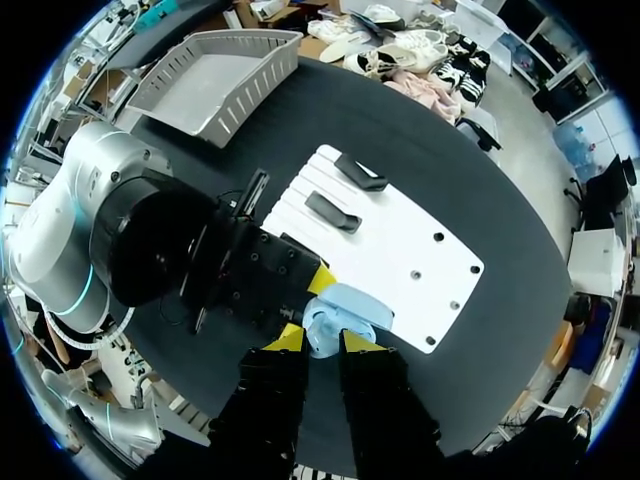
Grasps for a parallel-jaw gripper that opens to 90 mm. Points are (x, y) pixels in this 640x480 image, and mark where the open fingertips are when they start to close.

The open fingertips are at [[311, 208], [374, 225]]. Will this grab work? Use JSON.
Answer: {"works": false, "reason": "finger_hits_object"}

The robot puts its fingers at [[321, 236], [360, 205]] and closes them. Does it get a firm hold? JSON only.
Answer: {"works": true}

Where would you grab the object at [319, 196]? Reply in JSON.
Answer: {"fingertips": [[322, 229], [342, 202]]}

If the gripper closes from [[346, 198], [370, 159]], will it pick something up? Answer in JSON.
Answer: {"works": true}

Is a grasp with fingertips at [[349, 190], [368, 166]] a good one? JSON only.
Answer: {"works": true}

